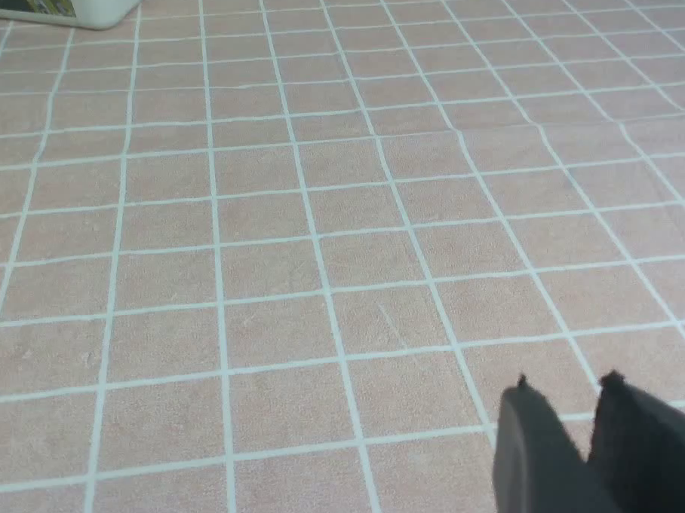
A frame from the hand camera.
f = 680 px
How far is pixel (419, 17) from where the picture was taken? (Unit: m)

I'd say 0.530m.

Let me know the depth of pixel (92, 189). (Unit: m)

About 0.362m.

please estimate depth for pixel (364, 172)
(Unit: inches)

14.9in.

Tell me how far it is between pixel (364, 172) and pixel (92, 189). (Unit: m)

Somewhere around 0.148m.

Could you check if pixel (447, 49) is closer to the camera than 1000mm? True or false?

True

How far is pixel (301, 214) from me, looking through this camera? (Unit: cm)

Around 35.1cm.

